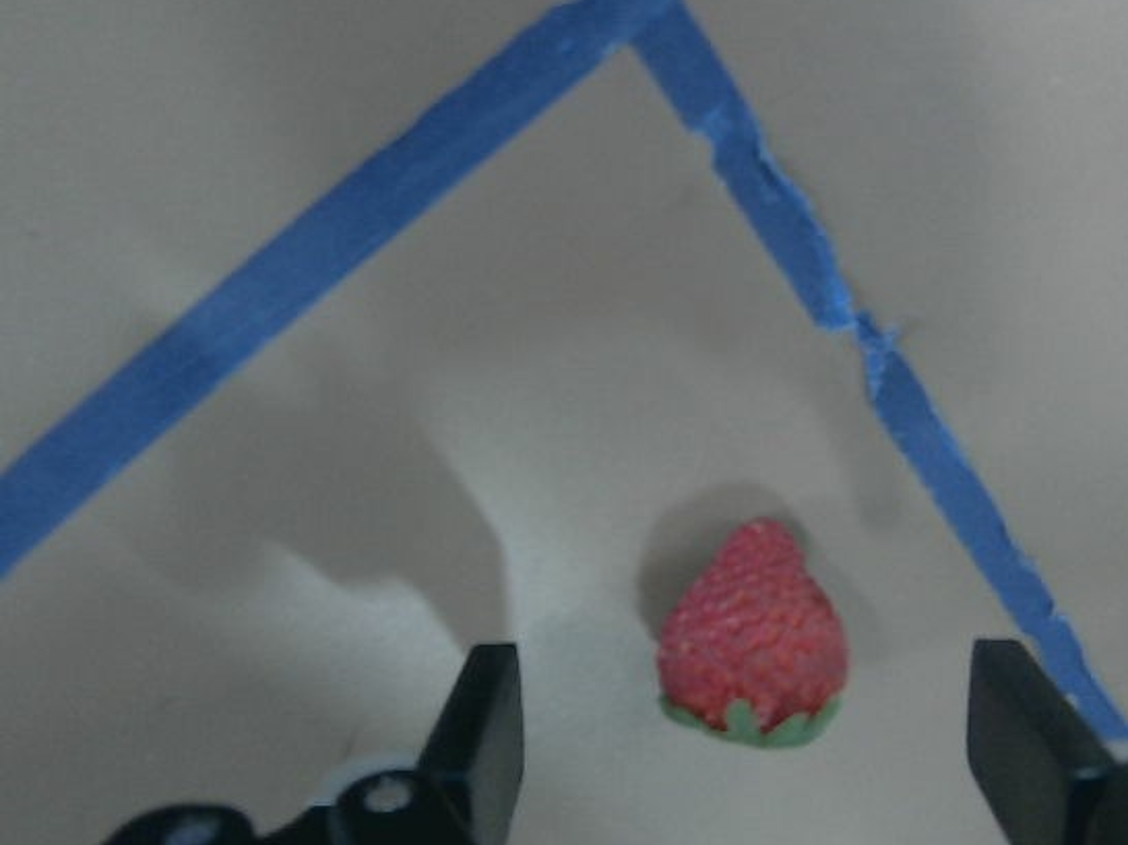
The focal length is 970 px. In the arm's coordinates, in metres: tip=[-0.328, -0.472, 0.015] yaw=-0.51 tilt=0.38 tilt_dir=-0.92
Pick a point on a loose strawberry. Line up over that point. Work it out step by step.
Loose strawberry: at (753, 629)
Spot straight below the gripper: (746, 681)
Gap right in the picture ≈ -0.002 m
Gap up in the picture ≈ 0.014 m
Picture right, in the arm's axes = (cos(yaw), sin(yaw)) = (cos(-0.51), sin(-0.51)) = (0.873, -0.488)
Picture up, in the arm's axes = (-sin(yaw), cos(yaw)) = (0.488, 0.873)
Move = gap right * picture right + gap up * picture up = -0.002 * (0.873, -0.488) + 0.014 * (0.488, 0.873) = (0.005, 0.013) m
Goal = tip + move = (-0.328, -0.472) + (0.005, 0.013) = (-0.323, -0.459) m
Length of the move = sqrt(0.005^2 + 0.013^2) = 0.014 m
Lined up before moving (within 0.02 m)? 0.014 < 0.02, so yes
